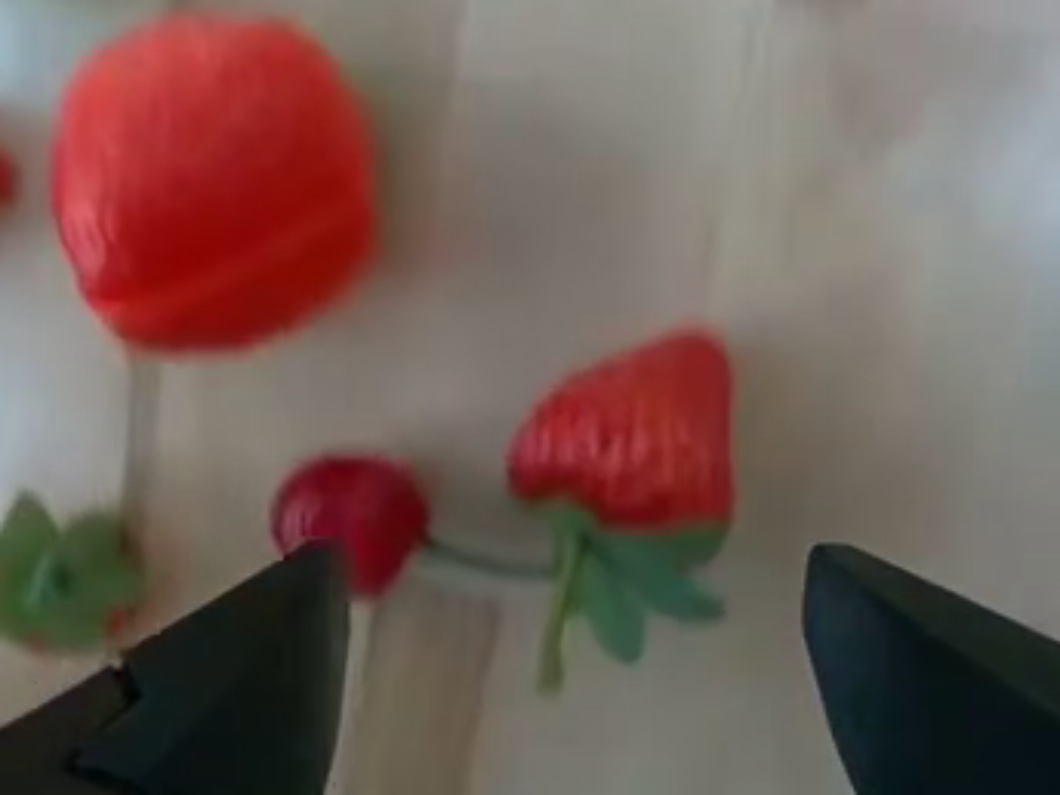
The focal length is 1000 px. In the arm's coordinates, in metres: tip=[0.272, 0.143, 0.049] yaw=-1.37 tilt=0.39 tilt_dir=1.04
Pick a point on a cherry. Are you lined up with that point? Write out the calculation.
Cherry: pixel (349, 516)
Going straight down, the gripper lands at: (611, 546)
Error right in the picture ≈ -0.040 m
Error up in the picture ≈ 0.000 m
Picture right, in the arm's axes = (cos(yaw), sin(yaw)) = (cos(-1.37), sin(-1.37)) = (0.199, -0.980)
Picture up, in the arm's axes = (-sin(yaw), cos(yaw)) = (0.980, 0.199)
Move = error right × picture right + error up × picture up = -0.040 × (0.199, -0.980) + 0.000 × (0.980, 0.199) = (-0.008, 0.039) m
New position = tip + move = (0.272, 0.143) + (-0.008, 0.039) = (0.264, 0.182) m
Length of the move = √((-0.008)² + 0.039²) = 0.040 m
Lined up (within 0.02 m)? 0.040 ≥ 0.02, so no
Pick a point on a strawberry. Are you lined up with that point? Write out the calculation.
Strawberry: pixel (636, 432)
Going straight down, the gripper lands at: (611, 546)
Error right in the picture ≈ 0.003 m
Error up in the picture ≈ 0.015 m
Picture right, in the arm's axes = (cos(yaw), sin(yaw)) = (cos(-1.37), sin(-1.37)) = (0.199, -0.980)
Picture up, in the arm's axes = (-sin(yaw), cos(yaw)) = (0.980, 0.199)
Move = error right × picture right + error up × picture up = 0.003 × (0.199, -0.980) + 0.015 × (0.980, 0.199) = (0.015, 0.000) m
New position = tip + move = (0.272, 0.143) + (0.015, 0.000) = (0.287, 0.143) m
Length of the move = √(0.015² + 0.000²) = 0.015 m
Lined up (within 0.02 m)? 0.015 < 0.02, so yes
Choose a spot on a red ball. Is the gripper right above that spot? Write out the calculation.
Red ball: pixel (211, 180)
Going straight down, the gripper lands at: (611, 546)
Error right in the picture ≈ -0.048 m
Error up in the picture ≈ 0.045 m
Picture right, in the arm's axes = (cos(yaw), sin(yaw)) = (cos(-1.37), sin(-1.37)) = (0.199, -0.980)
Picture up, in the arm's axes = (-sin(yaw), cos(yaw)) = (0.980, 0.199)
Move = error right × picture right + error up × picture up = -0.048 × (0.199, -0.980) + 0.045 × (0.980, 0.199) = (0.035, 0.056) m
New position = tip + move = (0.272, 0.143) + (0.035, 0.056) = (0.307, 0.199) m
Length of the move = √(0.035² + 0.056²) = 0.066 m
Lined up (within 0.02 m)? 0.066 ≥ 0.02, so no
